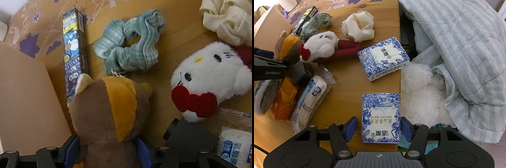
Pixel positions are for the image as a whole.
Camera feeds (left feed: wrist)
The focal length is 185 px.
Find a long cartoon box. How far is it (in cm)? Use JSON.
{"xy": [74, 46], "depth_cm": 21.1}
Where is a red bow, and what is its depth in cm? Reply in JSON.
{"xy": [205, 104], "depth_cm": 11.9}
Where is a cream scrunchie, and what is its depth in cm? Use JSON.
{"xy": [234, 17], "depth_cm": 11.8}
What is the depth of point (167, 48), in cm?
18.2
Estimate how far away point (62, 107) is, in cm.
22.9
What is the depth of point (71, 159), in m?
0.111
